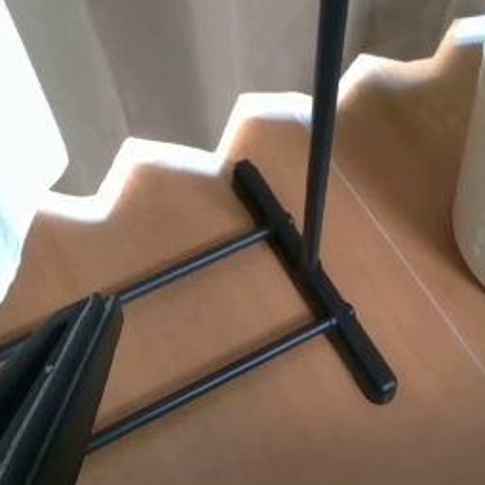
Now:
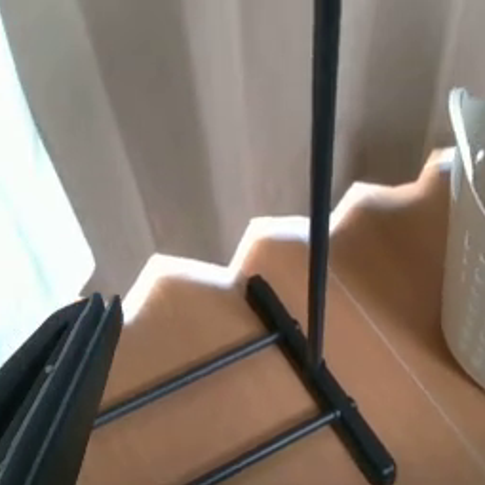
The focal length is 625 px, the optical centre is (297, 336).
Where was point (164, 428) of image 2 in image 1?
[140, 335]
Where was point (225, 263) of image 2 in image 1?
[210, 148]
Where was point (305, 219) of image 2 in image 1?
[305, 98]
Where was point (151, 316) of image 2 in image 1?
[126, 208]
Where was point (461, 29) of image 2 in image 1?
out of view
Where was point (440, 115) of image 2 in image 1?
out of view
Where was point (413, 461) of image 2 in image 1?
[415, 376]
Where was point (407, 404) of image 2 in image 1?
[412, 313]
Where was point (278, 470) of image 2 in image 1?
[267, 384]
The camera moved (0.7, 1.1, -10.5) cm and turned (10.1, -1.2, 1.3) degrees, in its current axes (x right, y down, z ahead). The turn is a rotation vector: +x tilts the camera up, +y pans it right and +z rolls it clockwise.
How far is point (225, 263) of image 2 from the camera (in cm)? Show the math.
In image 1: (210, 148)
Lens distortion: small
Corrected for the turn = (210, 148) rotated by (-10.1, 1.2, -1.3) degrees = (223, 265)
Parallax in x = 223 - 225 = -2 px, too small to triangulate
Depth by eye: about 106.7 cm
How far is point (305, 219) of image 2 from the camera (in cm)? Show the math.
In image 1: (305, 98)
Lens distortion: small
Corrected for the turn = (305, 98) rotated by (-10.1, 1.2, -1.3) degrees = (313, 217)
Parallax in x = 313 - 305 = 8 px, too small to triangulate
Depth by eye: about 113.3 cm
